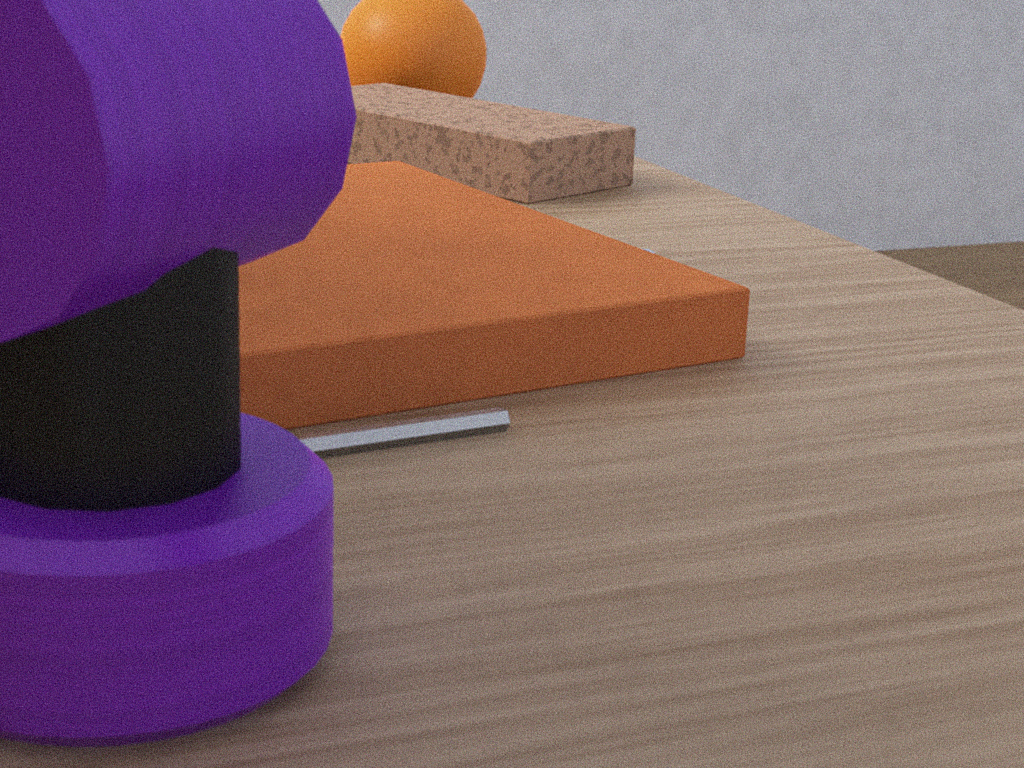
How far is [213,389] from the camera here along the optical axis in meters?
0.270

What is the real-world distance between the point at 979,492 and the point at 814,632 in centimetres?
9.1

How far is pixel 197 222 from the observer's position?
0.827ft

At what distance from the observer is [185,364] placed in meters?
0.265

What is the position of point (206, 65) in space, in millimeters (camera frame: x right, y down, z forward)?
(-45, -47, 248)

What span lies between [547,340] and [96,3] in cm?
22.1

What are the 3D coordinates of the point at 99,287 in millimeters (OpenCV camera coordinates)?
(-59, -14, 243)

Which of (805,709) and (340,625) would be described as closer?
(805,709)

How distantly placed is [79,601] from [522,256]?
0.265 m

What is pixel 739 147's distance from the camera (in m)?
4.262

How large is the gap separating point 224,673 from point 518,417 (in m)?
0.170

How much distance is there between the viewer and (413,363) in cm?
42.1

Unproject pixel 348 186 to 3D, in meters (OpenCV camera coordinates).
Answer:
(-0.057, -0.069, 0.589)

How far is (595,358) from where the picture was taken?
1.481 ft

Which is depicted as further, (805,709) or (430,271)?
(430,271)

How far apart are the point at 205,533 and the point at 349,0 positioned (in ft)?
11.901

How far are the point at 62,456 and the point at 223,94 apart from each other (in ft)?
0.202

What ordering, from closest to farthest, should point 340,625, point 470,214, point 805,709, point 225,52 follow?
point 225,52 → point 805,709 → point 340,625 → point 470,214

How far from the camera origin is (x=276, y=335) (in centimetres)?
41.1

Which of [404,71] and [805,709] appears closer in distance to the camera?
[805,709]

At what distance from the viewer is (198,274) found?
0.263 m

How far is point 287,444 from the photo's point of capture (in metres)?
0.297

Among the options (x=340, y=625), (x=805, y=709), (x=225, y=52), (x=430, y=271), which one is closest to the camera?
(x=225, y=52)
